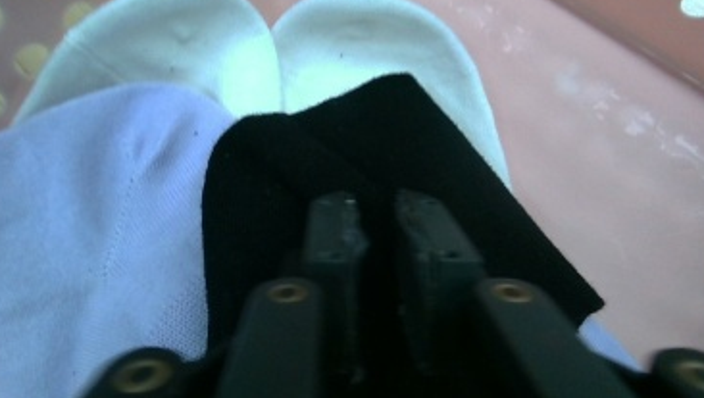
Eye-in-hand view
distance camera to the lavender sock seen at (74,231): 10.1 centimeters
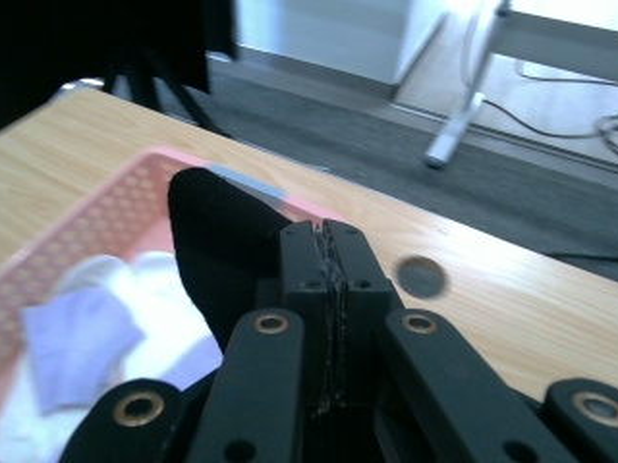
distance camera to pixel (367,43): 159.9 centimeters
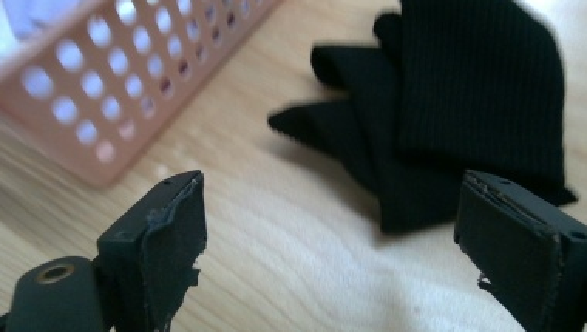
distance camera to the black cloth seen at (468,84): 15.7 centimeters
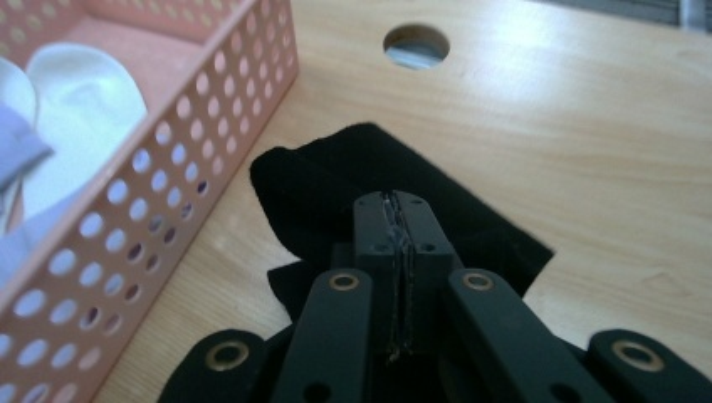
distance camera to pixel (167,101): 14.5 centimeters
